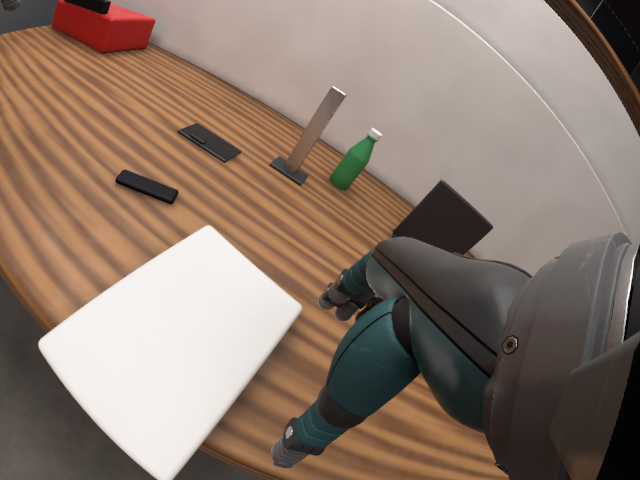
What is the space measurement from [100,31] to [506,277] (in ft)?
3.717

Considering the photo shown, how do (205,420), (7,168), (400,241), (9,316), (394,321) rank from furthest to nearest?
1. (9,316)
2. (7,168)
3. (205,420)
4. (400,241)
5. (394,321)

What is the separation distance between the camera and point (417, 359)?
2.86 inches

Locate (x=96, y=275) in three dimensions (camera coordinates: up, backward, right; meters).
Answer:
(-0.043, -0.266, -0.270)

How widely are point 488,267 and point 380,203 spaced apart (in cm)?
77.6

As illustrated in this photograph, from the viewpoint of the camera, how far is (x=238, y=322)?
0.305 metres

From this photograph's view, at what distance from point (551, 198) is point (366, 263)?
3.413 feet

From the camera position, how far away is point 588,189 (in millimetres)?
703

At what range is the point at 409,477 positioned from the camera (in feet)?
0.950

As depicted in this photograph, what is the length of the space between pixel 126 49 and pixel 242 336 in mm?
1050

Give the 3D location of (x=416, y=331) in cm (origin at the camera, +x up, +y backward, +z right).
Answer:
(-2.5, -7.2, 2.7)

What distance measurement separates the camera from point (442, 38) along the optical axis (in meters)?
0.628

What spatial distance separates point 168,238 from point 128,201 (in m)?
0.094

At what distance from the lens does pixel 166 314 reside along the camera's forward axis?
26.2 cm

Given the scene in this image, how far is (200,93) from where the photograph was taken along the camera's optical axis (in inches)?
28.17

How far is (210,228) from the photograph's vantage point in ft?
1.225

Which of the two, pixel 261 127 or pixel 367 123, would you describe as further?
pixel 367 123

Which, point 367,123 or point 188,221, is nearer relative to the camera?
point 188,221

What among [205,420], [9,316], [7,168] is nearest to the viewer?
[205,420]

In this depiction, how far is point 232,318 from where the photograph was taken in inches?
11.96

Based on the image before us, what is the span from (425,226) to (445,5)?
69.4 cm

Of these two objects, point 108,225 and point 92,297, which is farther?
point 108,225

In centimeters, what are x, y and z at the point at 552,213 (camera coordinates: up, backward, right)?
(9.9, -80.2, 86.6)
